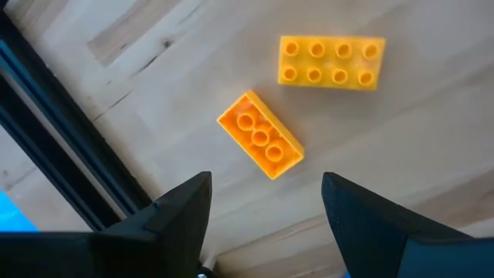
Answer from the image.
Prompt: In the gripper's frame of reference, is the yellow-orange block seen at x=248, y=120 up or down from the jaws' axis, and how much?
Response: up by 0.5 centimetres

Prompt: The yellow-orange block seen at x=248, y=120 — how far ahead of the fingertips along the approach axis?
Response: 8.8 centimetres

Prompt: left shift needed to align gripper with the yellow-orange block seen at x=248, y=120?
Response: yes

